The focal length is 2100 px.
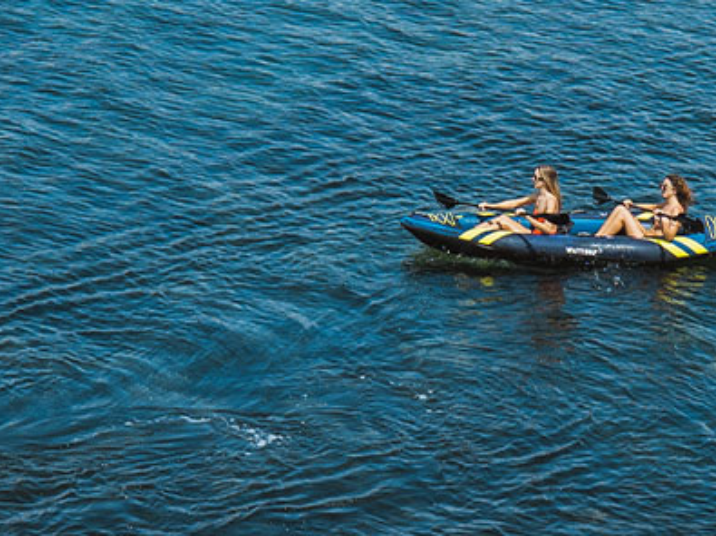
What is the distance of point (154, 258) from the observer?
91.9 feet

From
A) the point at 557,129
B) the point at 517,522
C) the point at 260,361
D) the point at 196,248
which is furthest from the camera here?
the point at 557,129

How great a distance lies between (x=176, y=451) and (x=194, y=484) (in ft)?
2.68

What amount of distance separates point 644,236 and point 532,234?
1550mm

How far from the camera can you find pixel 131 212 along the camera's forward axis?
98.8 ft

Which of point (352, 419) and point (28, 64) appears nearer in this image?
point (352, 419)

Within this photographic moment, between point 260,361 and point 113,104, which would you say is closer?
point 260,361

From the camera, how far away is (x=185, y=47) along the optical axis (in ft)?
131

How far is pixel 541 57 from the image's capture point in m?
40.2

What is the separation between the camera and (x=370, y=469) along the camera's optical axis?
21025 millimetres

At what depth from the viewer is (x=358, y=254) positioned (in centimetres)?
2854

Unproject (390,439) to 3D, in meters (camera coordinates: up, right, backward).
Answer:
(-1.78, 0.35, -21.81)

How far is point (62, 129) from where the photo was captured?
1353 inches

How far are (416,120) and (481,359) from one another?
11.7 meters

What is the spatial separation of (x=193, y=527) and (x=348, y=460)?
2192mm

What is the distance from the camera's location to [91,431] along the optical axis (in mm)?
21787

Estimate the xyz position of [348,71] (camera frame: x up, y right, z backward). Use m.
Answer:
(3.61, -0.15, -38.67)

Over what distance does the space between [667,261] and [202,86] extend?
12.1 m

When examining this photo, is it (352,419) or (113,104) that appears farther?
(113,104)

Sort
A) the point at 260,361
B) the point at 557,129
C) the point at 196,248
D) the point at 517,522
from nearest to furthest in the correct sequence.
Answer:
the point at 517,522 < the point at 260,361 < the point at 196,248 < the point at 557,129

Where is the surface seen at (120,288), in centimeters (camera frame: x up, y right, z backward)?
(-26, -296, -2662)

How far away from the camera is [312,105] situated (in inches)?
1433

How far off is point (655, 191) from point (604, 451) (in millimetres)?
11150
